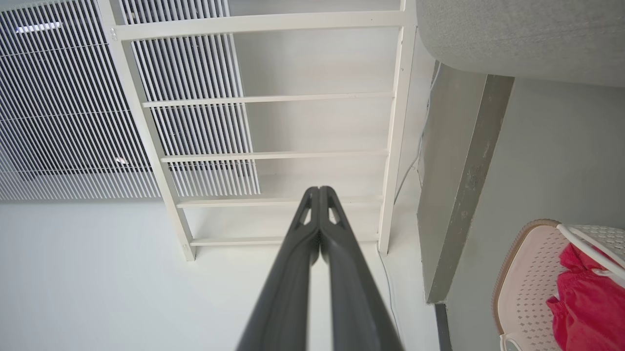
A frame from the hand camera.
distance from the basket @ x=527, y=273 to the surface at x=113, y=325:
142 cm.
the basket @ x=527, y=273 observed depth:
44 cm.
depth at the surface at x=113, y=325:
95 cm.
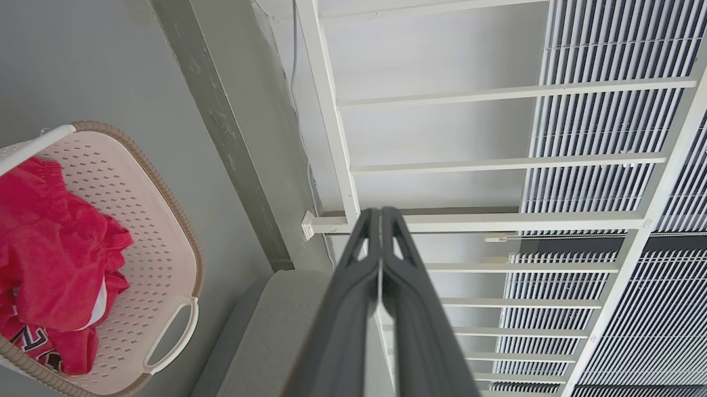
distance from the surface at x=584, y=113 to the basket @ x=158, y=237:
90 cm.
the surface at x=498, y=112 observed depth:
98 cm.
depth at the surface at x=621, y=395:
137 cm.
